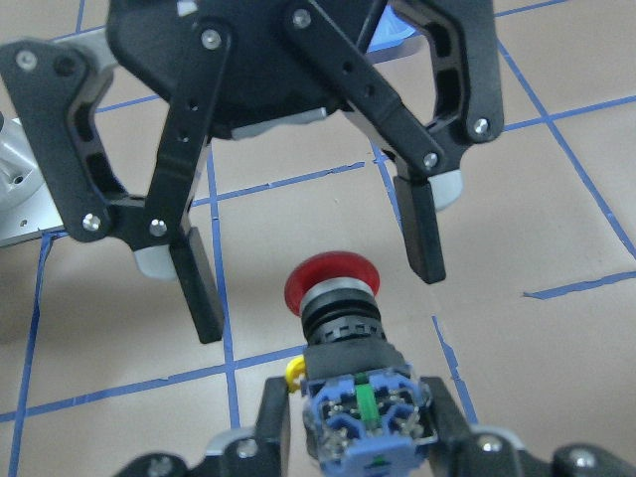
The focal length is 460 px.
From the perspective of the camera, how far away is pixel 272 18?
129 mm

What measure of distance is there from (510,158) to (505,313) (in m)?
0.220

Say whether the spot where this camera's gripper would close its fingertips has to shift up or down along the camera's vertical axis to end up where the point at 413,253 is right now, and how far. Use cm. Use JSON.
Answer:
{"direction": "up", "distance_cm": 5.2}

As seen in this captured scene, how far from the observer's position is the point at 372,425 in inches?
4.89

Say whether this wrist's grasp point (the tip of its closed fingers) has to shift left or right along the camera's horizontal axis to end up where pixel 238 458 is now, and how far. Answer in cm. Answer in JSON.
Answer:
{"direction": "left", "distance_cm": 3.0}

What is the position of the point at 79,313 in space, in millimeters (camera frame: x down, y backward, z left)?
(94, -579, 301)

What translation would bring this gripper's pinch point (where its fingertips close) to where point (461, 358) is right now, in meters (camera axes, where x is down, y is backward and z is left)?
(0.069, -0.330, -0.138)

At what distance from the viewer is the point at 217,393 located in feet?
1.660

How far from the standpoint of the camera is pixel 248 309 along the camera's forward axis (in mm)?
551

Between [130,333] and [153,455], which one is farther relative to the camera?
[130,333]

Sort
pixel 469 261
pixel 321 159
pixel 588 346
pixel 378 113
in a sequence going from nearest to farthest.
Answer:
pixel 378 113
pixel 588 346
pixel 469 261
pixel 321 159

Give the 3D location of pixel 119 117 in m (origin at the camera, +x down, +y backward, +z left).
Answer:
(-0.197, -0.754, 0.327)

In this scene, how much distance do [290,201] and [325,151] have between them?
0.095m

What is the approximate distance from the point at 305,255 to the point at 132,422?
269 millimetres

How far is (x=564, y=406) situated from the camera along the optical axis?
453 millimetres

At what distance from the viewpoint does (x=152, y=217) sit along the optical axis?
0.142 m

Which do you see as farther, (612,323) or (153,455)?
(612,323)

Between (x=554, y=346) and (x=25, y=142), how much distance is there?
2.411ft

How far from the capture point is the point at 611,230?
0.541m

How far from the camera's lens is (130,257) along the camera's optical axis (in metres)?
0.612

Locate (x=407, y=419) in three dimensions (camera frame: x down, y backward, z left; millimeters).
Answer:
(49, -126, -24)

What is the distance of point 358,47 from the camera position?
0.453 ft

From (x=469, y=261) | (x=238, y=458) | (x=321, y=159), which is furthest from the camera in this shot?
(x=321, y=159)

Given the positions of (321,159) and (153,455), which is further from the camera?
(321,159)

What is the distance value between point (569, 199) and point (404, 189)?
49.6 cm

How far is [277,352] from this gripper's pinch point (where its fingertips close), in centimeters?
37.1

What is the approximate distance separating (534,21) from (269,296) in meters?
0.611
